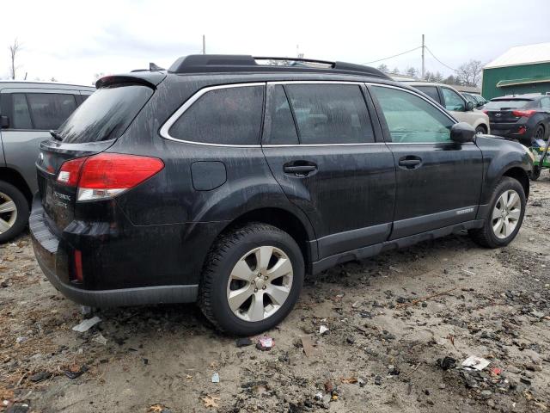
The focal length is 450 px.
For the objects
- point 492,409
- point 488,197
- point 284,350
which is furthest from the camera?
point 488,197

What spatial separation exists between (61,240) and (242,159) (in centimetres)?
116

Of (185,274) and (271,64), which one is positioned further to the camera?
(271,64)

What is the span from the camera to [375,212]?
355 centimetres

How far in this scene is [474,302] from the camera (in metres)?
3.64

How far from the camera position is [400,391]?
251 centimetres

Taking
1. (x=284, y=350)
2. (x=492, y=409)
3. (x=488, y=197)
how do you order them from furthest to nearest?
(x=488, y=197)
(x=284, y=350)
(x=492, y=409)

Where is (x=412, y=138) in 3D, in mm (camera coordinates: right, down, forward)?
(1200, -598, 3896)

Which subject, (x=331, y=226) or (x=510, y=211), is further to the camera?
(x=510, y=211)

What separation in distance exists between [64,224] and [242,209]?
106cm

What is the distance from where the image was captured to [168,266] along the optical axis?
2.62m

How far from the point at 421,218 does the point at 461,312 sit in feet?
2.87

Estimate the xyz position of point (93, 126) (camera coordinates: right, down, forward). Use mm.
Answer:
(-1136, -497, 2781)

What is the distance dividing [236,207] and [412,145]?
1.85 metres

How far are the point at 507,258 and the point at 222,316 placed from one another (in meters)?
3.32

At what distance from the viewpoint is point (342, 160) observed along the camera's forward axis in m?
3.31

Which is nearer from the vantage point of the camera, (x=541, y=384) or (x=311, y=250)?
(x=541, y=384)

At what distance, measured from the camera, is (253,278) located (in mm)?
2930

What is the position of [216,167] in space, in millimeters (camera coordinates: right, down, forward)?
(-357, -237, 2699)

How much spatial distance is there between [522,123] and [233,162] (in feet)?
38.4

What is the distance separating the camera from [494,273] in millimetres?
4262

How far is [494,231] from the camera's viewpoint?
15.6 feet

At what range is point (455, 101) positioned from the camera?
1052 cm
